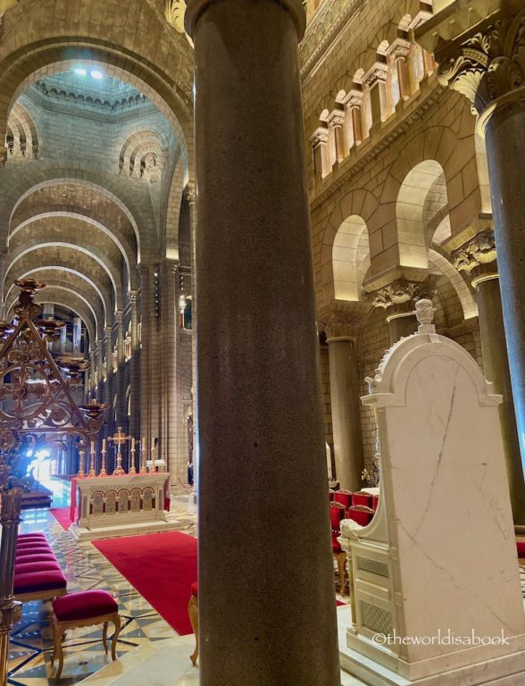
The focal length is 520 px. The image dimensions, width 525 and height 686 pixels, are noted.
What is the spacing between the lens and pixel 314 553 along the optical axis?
1586 mm

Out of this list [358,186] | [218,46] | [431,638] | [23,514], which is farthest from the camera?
[23,514]

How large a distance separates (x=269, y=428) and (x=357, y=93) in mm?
8916

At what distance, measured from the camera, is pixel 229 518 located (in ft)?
5.16

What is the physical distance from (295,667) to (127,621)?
348 centimetres

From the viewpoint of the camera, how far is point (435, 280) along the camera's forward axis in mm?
8055

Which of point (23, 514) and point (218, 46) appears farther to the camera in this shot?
point (23, 514)

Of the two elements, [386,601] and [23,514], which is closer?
[386,601]

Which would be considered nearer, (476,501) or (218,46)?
(218,46)

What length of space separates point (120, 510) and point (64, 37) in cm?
935

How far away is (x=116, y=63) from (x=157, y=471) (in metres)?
9.12

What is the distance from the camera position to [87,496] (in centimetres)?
951

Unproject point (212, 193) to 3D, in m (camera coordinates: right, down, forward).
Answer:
(-0.18, -0.53, 1.83)

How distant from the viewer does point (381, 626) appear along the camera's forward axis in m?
2.53

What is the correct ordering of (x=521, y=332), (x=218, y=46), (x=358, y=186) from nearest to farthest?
(x=218, y=46) → (x=521, y=332) → (x=358, y=186)

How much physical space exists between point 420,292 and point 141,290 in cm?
1226

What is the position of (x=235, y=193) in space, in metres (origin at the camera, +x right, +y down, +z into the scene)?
(-0.09, -0.52, 1.79)

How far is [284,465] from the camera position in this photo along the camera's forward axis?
5.24 feet

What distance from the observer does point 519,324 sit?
340cm

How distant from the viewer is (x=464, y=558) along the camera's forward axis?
2506 mm

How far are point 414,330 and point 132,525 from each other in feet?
20.1

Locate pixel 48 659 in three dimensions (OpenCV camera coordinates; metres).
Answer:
(-1.49, 2.21, 3.60)

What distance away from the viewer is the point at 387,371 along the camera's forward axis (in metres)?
2.58
